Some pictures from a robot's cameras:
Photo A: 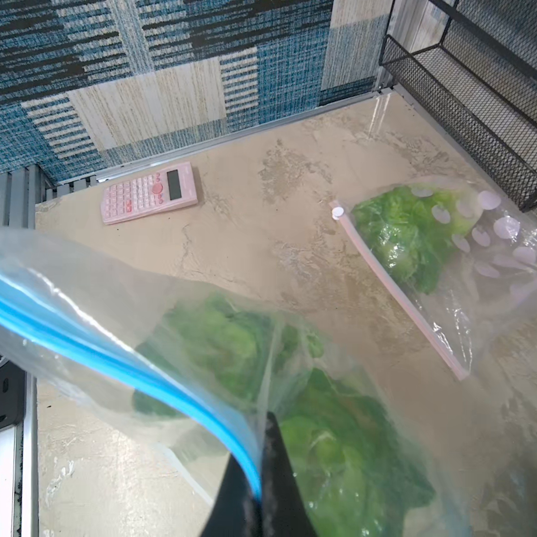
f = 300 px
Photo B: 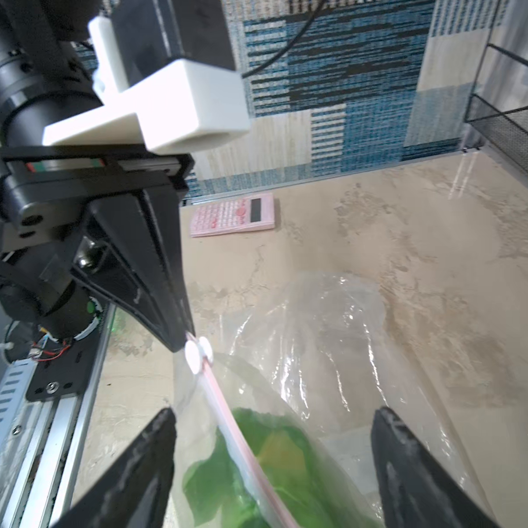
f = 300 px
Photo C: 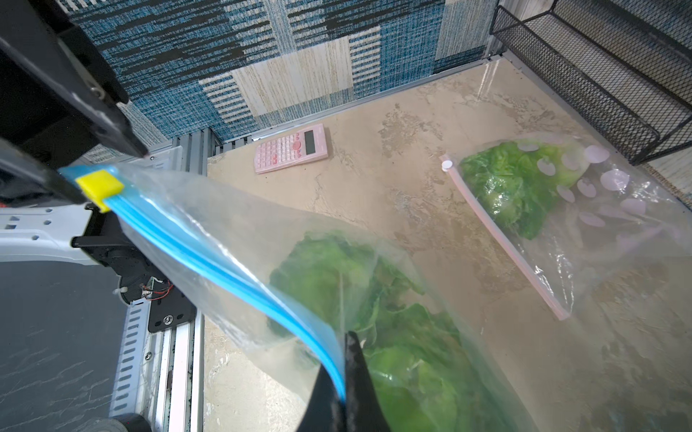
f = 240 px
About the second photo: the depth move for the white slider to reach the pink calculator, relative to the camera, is farther
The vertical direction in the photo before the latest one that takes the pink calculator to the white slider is down.
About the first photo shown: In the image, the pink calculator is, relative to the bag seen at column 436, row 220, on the left.
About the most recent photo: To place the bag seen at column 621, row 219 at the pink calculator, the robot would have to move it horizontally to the left in the image.
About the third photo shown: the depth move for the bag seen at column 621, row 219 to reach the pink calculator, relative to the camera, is farther
